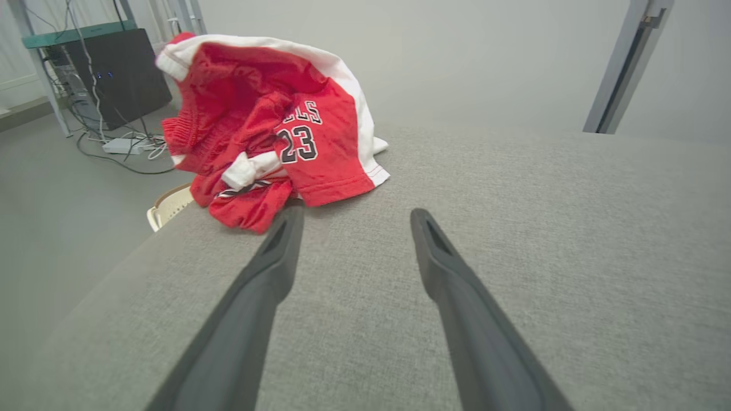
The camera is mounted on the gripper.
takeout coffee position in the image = Not found.
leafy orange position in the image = No leafy orange visible.
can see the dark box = Yes.
